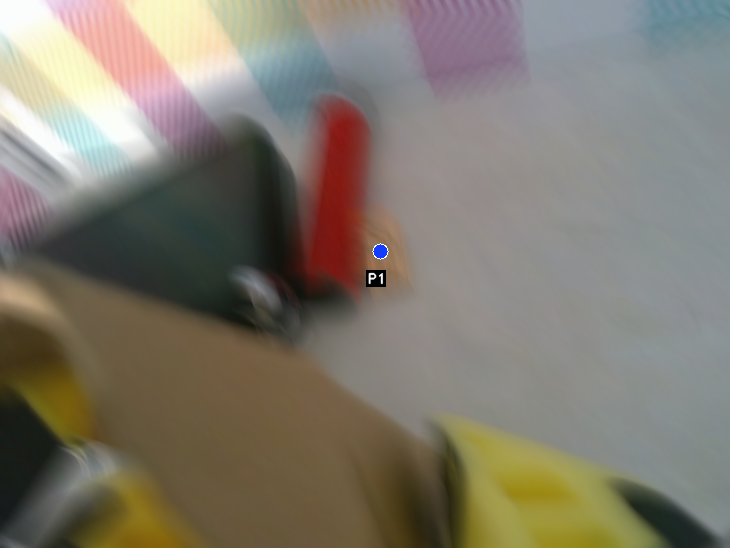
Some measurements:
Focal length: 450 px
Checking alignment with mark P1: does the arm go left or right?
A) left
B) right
B) right

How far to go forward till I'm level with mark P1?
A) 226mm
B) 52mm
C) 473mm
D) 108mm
A) 226mm

